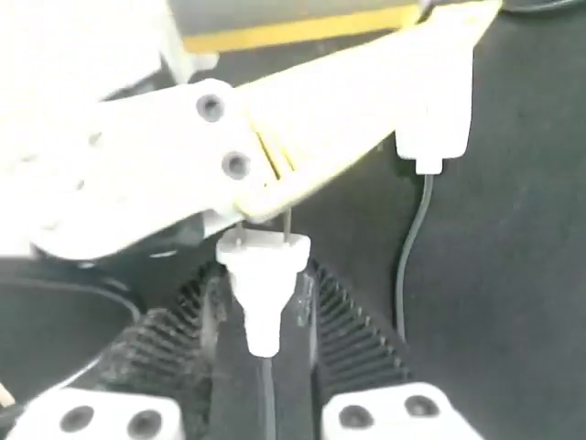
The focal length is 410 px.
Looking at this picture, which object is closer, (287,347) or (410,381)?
(410,381)

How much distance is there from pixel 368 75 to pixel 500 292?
6.94 inches

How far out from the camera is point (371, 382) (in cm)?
8.4

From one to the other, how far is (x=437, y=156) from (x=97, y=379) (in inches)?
6.28

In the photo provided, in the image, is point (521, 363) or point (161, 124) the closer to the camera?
point (161, 124)

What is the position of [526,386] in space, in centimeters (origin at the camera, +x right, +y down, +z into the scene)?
(13.4, 9.7, 23.3)

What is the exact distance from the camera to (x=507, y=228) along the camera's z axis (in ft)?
0.713

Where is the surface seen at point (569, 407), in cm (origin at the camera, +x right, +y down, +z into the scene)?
(16.2, 11.1, 23.8)

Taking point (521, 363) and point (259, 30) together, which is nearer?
point (259, 30)

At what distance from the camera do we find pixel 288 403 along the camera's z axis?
22.3cm

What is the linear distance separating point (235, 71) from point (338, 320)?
13.5 centimetres

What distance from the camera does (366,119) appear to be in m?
0.092

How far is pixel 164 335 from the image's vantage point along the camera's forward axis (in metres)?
0.096

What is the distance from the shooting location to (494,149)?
8.25 inches

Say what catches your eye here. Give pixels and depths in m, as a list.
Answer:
- two-prong plug (263, 264): 0.118 m

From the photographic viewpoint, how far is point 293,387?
0.727 feet

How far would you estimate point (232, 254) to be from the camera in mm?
119
